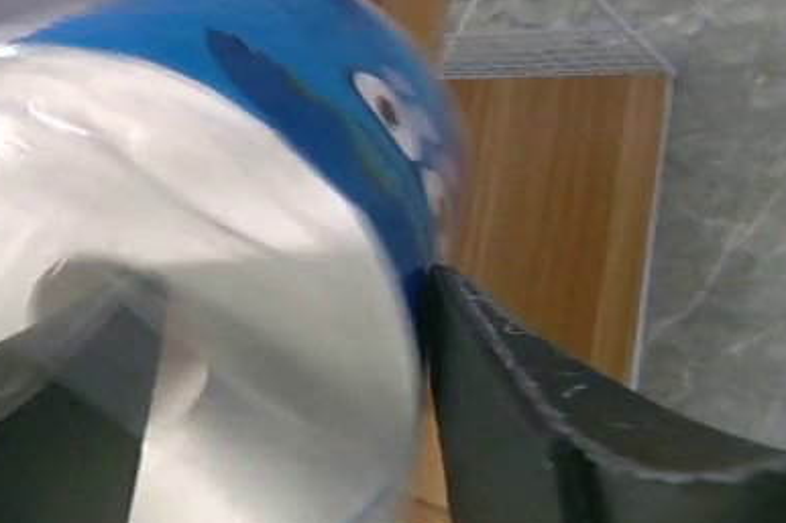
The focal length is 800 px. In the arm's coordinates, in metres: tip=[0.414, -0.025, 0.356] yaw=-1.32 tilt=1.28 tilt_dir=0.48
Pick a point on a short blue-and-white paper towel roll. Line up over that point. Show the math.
Short blue-and-white paper towel roll: at (231, 96)
Where the gripper would land: (295, 276)
Gap right in the picture ≈ 0.013 m, ignoring height (the point only appears left of the landing spot because of the viewpoint)
Gap up in the picture ≈ 0.022 m
Picture right, in the arm's axes = (cos(yaw), sin(yaw)) = (cos(-1.32), sin(-1.32)) = (0.248, -0.969)
Picture up, in the arm's axes = (-sin(yaw), cos(yaw)) = (0.969, 0.248)
Move = gap right × picture right + gap up × picture up = 0.013 × (0.248, -0.969) + 0.022 × (0.969, 0.248) = (0.025, -0.007) m
Goal = tip + move = (0.414, -0.025) + (0.025, -0.007) = (0.439, -0.032) m
Length of the move = √(0.025² + (-0.007)²) = 0.026 m
Lined up already (within 0.02 m)? 0.026 ≥ 0.02, so no
